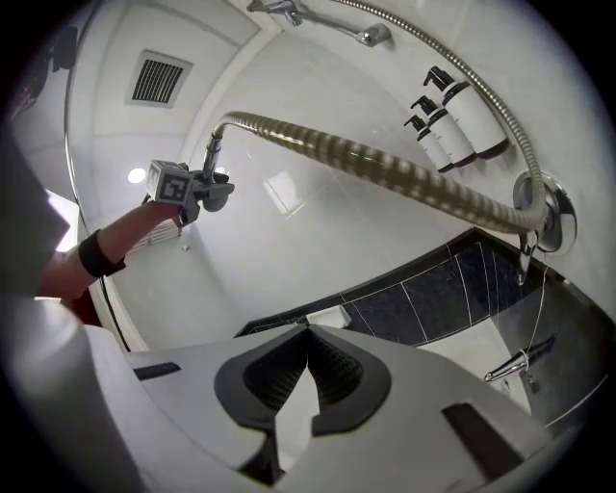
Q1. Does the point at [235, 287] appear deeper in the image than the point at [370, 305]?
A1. Yes.

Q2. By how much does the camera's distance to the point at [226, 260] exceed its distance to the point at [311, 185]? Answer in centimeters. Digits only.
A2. 39.0

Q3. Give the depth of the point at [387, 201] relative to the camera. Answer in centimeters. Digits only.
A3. 43.6

